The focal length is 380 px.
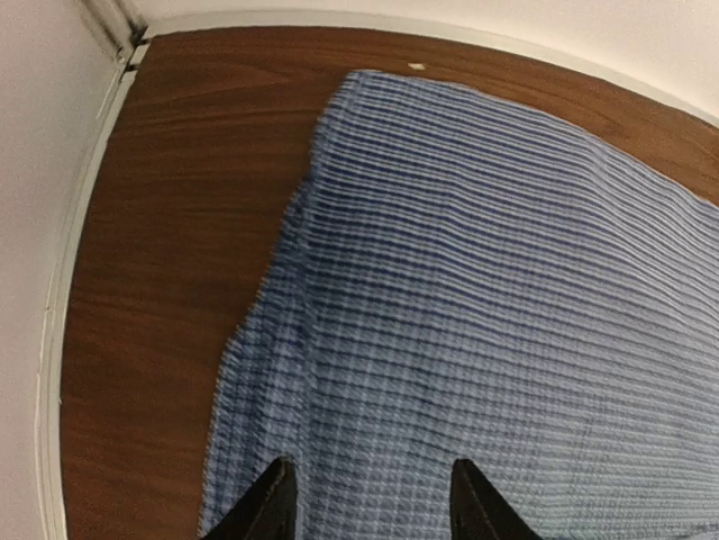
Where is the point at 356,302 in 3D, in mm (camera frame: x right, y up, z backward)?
(-6, -10, -188)

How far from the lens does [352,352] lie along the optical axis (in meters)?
0.185

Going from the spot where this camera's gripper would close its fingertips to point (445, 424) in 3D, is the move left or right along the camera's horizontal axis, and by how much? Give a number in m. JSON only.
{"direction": "right", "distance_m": 0.038}

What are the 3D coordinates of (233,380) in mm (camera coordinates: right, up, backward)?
(-68, -50, -178)

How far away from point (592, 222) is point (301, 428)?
20.5 centimetres

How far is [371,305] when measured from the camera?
7.41 inches

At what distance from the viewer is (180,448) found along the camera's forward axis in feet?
0.559

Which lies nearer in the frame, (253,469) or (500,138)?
(253,469)

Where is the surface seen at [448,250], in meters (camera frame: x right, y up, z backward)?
(0.042, 0.016, -0.196)

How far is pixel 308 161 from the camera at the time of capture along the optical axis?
201mm

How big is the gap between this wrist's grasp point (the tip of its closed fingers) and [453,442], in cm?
9.9

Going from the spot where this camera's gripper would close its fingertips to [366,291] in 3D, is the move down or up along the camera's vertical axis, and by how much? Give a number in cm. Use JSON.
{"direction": "up", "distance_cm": 4.8}

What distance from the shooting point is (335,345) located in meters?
0.184

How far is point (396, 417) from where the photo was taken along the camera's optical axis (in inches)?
7.07

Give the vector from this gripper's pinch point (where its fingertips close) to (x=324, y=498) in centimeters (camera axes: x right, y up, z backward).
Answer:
(-2.4, -5.7, -7.7)

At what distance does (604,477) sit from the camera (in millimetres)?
176

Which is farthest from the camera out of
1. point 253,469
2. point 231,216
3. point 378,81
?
point 378,81

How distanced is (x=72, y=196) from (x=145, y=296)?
10.0cm

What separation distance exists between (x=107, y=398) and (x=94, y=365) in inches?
0.82

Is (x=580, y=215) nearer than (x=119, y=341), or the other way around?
(x=119, y=341)

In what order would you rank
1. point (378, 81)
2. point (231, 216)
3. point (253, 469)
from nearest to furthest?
point (253, 469)
point (231, 216)
point (378, 81)

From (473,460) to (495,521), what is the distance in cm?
12.7

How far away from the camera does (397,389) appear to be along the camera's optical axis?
182 mm

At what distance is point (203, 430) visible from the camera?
17.3 centimetres

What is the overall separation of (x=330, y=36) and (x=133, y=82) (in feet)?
0.474

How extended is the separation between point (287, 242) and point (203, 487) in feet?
0.456
